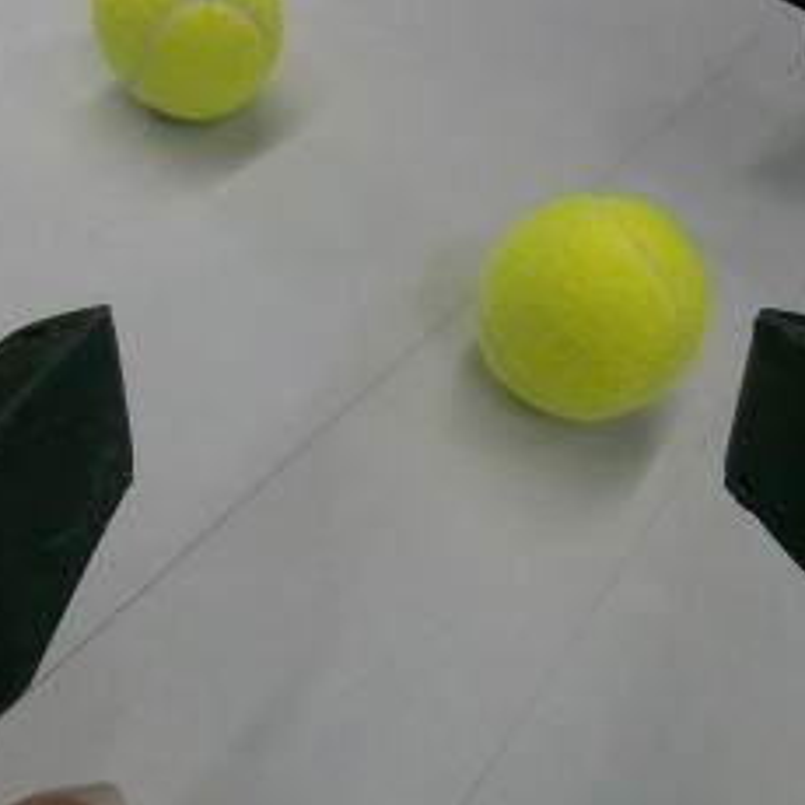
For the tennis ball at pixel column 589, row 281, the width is 0.062 m.
